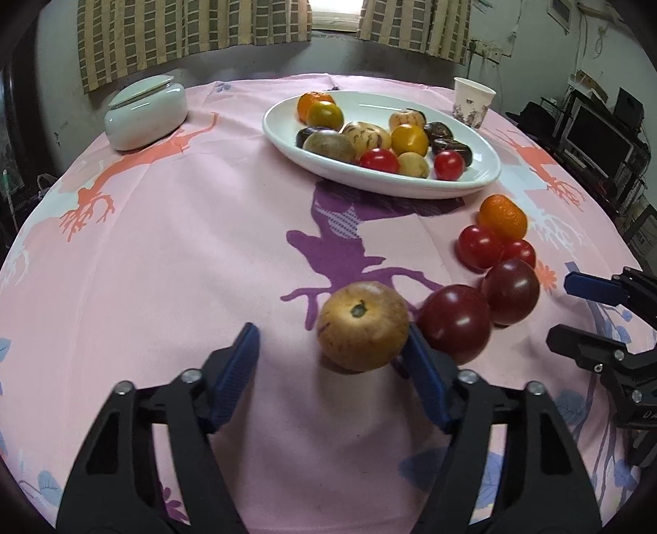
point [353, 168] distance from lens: 0.155 metres
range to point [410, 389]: 0.108 metres
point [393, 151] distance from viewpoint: 0.205 metres
